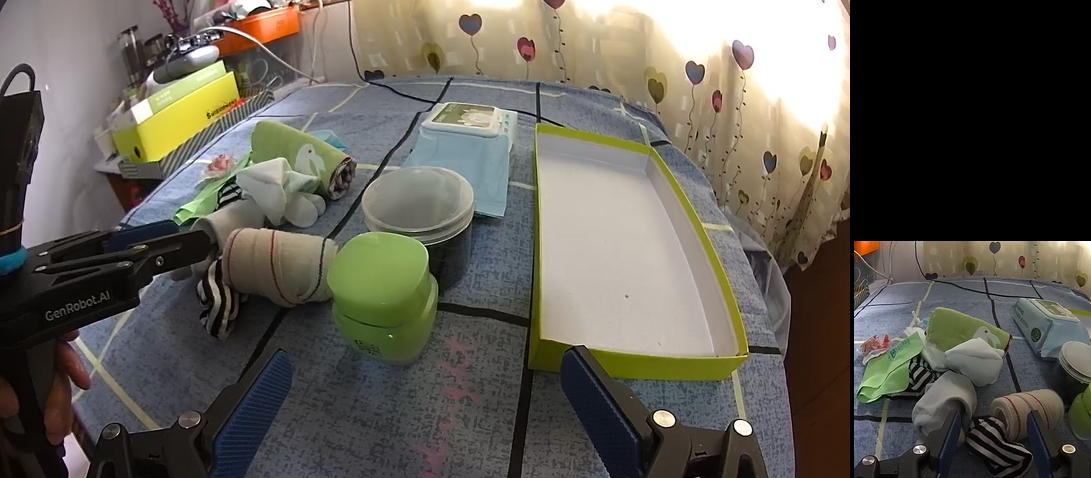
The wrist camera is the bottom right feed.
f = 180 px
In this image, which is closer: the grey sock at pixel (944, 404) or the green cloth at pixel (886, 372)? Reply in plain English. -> The nearer one is the grey sock.
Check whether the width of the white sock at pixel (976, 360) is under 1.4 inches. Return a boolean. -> False
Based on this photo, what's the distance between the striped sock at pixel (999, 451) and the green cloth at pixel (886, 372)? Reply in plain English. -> Looks like 7.1 inches.
